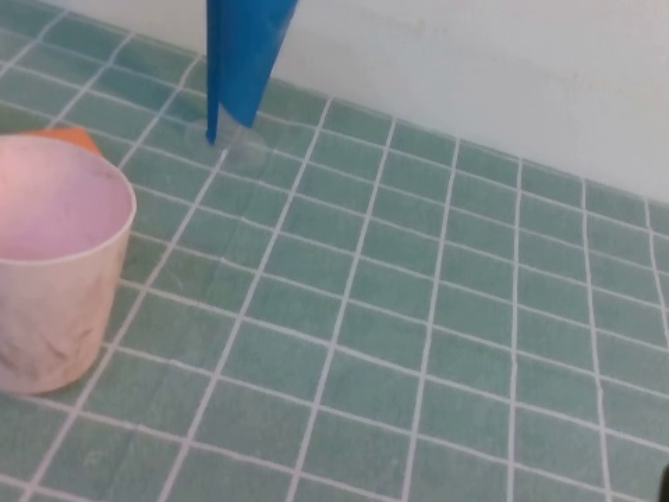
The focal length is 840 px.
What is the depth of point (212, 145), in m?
0.54
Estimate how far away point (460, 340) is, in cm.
47.0
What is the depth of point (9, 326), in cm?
32.7
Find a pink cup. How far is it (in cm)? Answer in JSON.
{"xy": [38, 212], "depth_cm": 36.9}
